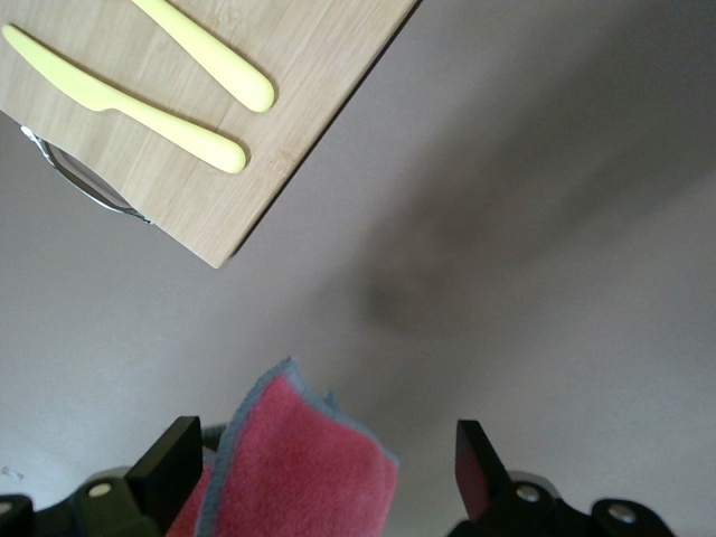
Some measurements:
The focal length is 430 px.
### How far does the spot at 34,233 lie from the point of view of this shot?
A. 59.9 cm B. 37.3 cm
B.

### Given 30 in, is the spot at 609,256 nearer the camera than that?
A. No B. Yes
B.

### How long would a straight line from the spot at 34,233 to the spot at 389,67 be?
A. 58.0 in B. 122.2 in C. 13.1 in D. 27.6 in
C.

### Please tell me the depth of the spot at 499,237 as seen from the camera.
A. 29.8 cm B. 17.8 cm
A.

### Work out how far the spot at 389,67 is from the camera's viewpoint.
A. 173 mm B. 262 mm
B.

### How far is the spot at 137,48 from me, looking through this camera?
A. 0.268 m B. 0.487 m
A.

